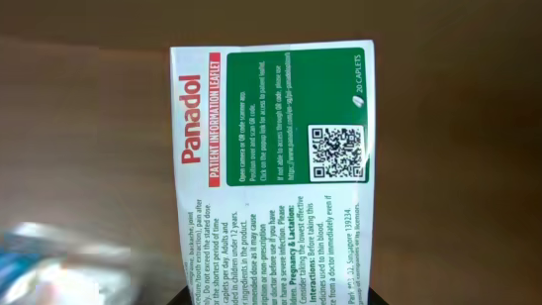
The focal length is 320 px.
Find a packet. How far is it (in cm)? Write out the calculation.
Pixel: (274, 102)
Edges: (177, 203), (372, 197)
Apparent size = √((372 − 177)² + (203 − 197)²) = 195 px
Actual size ≈ 4.6 cm
Distance = focal length × actual size / apparent size = 320 × 4.6 / 195 = 7.5 cm
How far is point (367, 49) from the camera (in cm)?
7.6
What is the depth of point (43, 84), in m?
0.481
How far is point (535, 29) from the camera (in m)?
0.448
